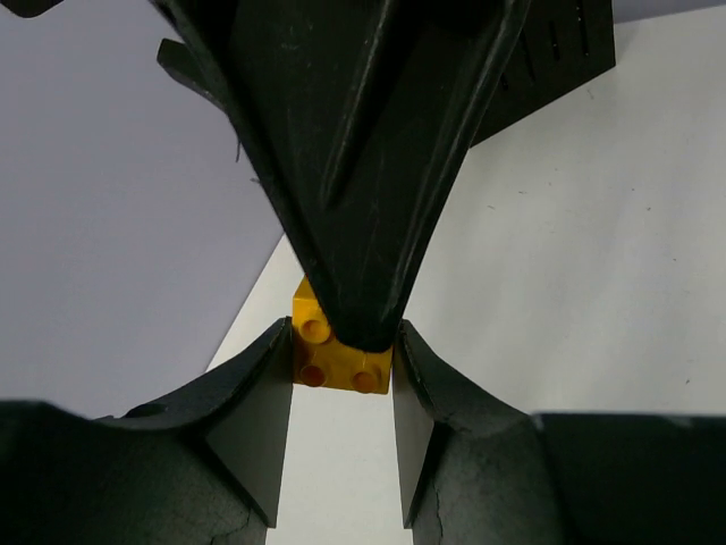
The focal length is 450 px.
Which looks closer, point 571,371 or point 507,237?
point 571,371

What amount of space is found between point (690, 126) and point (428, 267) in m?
0.290

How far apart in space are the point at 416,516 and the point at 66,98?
0.510m

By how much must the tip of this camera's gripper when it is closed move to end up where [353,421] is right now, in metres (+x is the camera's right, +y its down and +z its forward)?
(-0.002, 0.128, 0.293)

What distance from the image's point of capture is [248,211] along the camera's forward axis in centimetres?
61.0

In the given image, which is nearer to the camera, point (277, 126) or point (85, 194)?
point (277, 126)

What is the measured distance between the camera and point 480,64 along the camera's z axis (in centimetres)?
8.5

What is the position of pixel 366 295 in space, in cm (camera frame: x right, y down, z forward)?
(0.1, 0.5, 9.9)

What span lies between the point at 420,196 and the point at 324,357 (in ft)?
0.202

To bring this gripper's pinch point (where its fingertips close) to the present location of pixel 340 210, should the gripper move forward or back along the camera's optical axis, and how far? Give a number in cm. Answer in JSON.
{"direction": "back", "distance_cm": 5.4}

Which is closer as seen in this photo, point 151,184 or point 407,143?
point 407,143

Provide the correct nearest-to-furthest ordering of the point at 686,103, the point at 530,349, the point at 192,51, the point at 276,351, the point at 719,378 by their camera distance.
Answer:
the point at 192,51, the point at 276,351, the point at 719,378, the point at 530,349, the point at 686,103

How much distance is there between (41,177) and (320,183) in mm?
452

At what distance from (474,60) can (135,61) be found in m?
0.506

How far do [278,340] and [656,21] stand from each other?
62.9 centimetres

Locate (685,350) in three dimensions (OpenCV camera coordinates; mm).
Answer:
(248, 57, 336)

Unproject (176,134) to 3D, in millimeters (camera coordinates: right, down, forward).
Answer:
(-218, -166, 519)

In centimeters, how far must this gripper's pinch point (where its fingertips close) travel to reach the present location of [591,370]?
29.3

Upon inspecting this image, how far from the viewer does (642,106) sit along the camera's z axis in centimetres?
46.7

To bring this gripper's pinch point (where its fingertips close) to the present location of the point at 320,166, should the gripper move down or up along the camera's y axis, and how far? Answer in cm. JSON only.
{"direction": "up", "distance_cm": 4.0}

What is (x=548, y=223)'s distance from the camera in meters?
0.450

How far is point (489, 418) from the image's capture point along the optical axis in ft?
0.238

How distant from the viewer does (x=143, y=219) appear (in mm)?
503

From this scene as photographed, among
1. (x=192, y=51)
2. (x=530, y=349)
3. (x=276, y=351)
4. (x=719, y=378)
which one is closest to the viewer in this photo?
(x=192, y=51)

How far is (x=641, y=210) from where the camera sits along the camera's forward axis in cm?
40.9

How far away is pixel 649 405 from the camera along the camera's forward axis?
0.329m

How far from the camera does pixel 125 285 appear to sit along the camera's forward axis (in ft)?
1.631
